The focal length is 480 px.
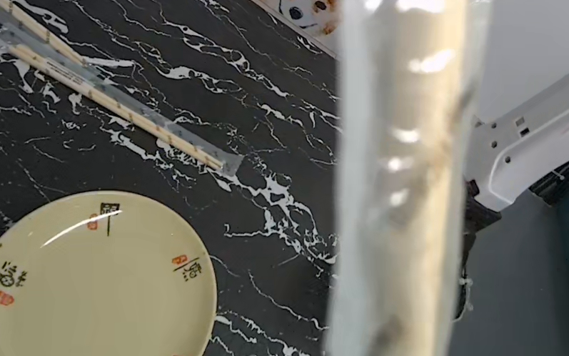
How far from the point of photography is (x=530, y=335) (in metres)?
0.57

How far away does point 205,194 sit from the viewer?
1.558 ft

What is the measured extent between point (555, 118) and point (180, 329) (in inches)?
12.98

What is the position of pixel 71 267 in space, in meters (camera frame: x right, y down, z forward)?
(-0.140, 0.052, 0.396)

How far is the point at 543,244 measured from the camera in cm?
67.9

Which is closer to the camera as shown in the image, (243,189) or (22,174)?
(22,174)

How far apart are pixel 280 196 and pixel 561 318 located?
16.28 inches

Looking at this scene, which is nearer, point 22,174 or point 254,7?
point 22,174

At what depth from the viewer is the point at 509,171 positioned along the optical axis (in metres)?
0.39

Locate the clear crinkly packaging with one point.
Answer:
(394, 120)

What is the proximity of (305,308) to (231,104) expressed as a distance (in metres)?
0.21

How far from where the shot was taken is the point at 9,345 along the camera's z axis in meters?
0.36

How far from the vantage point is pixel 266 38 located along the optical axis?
61.9cm

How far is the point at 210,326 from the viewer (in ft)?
1.32

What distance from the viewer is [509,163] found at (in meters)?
0.39

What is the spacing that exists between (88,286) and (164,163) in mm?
115

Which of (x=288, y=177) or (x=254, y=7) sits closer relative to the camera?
(x=288, y=177)

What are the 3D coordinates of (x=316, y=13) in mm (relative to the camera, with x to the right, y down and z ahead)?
(49, -233, 707)
